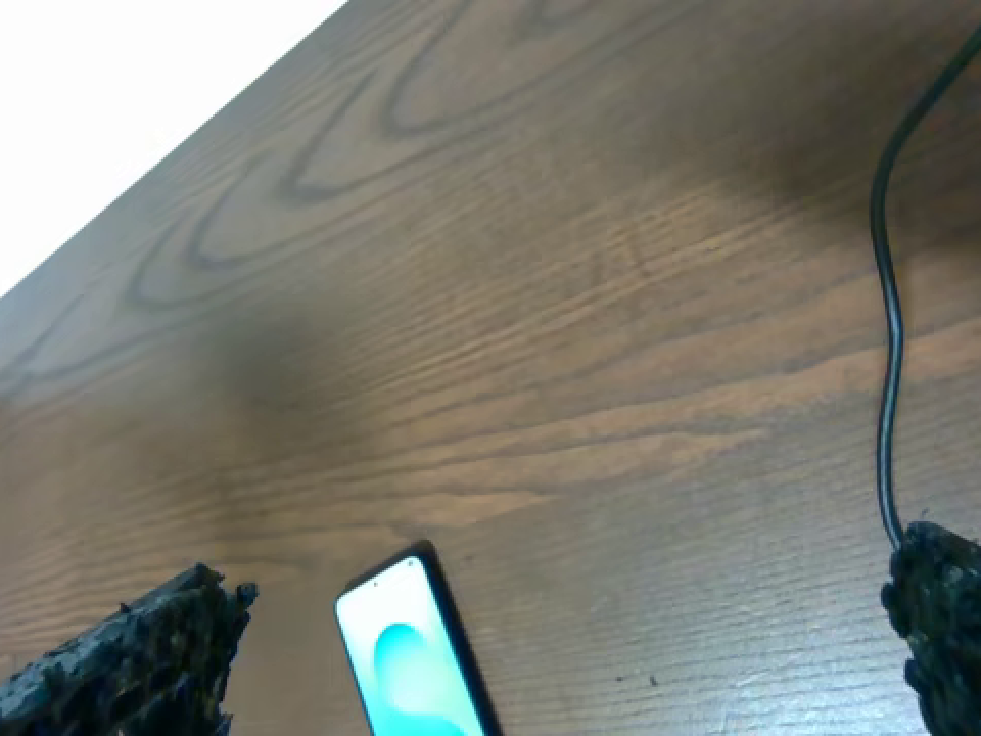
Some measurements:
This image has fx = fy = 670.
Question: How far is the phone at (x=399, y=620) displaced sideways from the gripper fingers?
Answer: Left by 2.9 in.

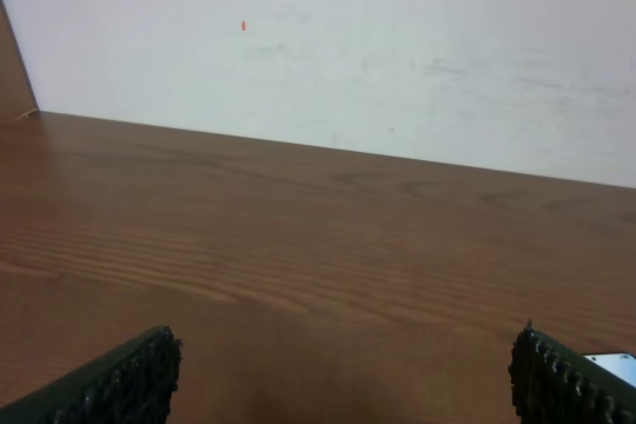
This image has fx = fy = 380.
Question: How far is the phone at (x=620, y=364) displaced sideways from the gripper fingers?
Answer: Right by 8.4 in.

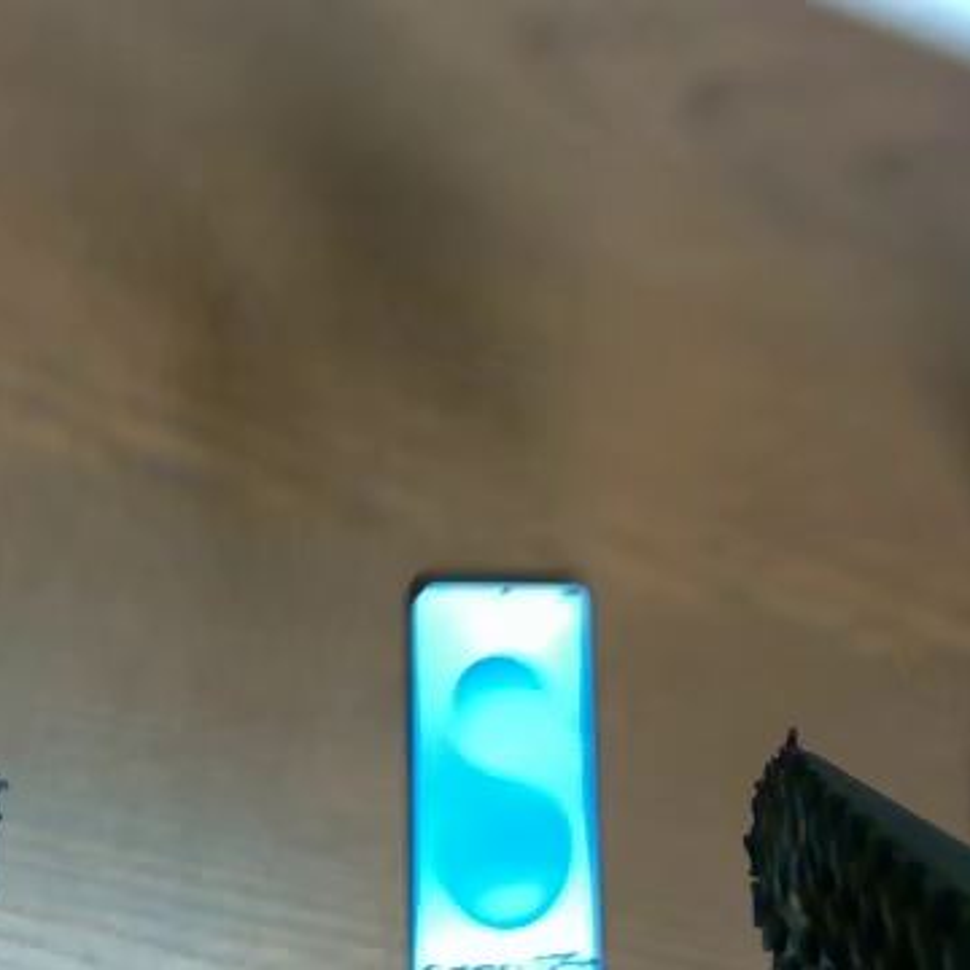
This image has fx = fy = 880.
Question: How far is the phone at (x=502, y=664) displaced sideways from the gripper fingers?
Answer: Right by 1.9 in.

